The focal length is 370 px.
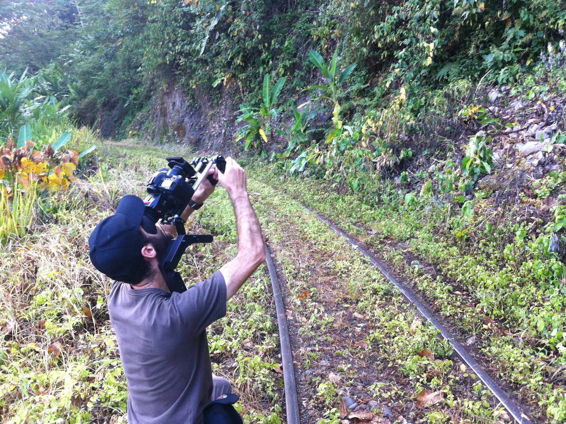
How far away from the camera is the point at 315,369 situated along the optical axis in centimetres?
342

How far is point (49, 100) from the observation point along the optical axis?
1325 cm

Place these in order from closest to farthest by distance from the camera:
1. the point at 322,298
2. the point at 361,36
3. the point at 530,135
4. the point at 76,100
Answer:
the point at 322,298 < the point at 530,135 < the point at 361,36 < the point at 76,100

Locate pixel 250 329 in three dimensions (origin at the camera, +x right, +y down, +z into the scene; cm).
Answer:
(-34, 125, 391)

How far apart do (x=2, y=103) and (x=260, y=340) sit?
9.42m

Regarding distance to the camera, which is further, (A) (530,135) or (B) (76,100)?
(B) (76,100)

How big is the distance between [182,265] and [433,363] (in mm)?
3401

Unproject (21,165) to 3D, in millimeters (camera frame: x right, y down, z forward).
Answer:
(-4033, -723, 5691)

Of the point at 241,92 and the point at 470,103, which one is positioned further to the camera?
the point at 241,92

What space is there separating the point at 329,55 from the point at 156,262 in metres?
12.2

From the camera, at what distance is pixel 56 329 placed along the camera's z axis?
3.69 metres

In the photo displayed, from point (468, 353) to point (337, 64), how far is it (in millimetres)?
9608

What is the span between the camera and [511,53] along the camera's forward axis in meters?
7.05

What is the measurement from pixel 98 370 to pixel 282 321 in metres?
1.80

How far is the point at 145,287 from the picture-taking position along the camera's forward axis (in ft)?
6.06

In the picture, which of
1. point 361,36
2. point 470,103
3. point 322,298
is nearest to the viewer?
point 322,298

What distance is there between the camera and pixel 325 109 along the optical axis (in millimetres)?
11350

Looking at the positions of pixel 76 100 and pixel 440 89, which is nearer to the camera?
pixel 440 89

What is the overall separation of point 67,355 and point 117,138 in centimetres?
2322

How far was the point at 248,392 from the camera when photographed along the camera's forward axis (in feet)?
10.2

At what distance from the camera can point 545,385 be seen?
2.88m

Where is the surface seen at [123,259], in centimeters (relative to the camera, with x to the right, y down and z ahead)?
(-73, 22, 169)

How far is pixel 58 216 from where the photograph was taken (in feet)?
18.9
